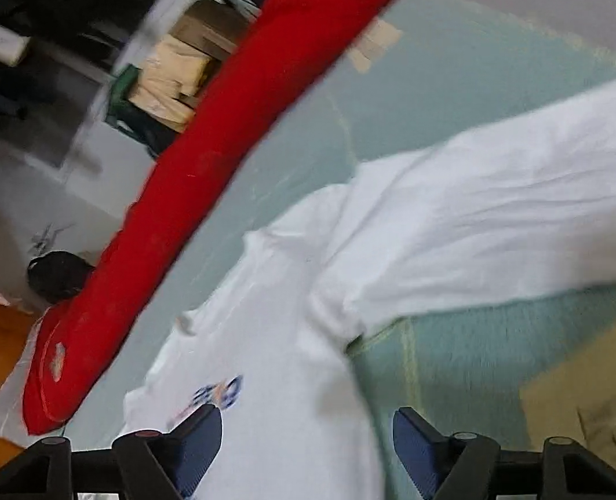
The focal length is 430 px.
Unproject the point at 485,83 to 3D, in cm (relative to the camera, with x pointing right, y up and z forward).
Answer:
(13.2, 13.1, 29.2)

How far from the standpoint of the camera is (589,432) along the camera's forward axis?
0.392 feet

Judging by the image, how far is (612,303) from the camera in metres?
0.138

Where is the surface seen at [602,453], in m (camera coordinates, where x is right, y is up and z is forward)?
(0.102, -0.065, 0.111)

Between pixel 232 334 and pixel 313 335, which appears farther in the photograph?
pixel 232 334

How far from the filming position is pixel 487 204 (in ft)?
0.670

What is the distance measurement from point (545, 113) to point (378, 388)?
0.176 m

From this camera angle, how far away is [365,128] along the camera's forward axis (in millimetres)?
418

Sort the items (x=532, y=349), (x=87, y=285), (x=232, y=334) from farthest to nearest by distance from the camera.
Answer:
(x=87, y=285), (x=232, y=334), (x=532, y=349)

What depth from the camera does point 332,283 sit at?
0.289 meters

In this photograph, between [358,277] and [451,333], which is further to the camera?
[358,277]

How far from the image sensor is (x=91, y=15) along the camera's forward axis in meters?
2.036

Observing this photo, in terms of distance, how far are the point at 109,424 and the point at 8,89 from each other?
1.995m

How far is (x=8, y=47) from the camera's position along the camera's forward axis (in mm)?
1437

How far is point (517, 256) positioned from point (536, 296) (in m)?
0.023

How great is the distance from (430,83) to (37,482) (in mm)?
393

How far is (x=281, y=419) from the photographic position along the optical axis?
256mm

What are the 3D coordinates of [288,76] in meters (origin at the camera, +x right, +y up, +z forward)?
(-0.030, 0.267, 0.627)

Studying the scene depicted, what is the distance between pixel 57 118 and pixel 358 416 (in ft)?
9.410

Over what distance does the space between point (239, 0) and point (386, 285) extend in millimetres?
1871

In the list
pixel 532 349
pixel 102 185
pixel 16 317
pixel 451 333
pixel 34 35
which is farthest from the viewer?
pixel 102 185

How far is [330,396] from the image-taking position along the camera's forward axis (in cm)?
23.3

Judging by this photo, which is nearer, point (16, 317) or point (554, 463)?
point (554, 463)
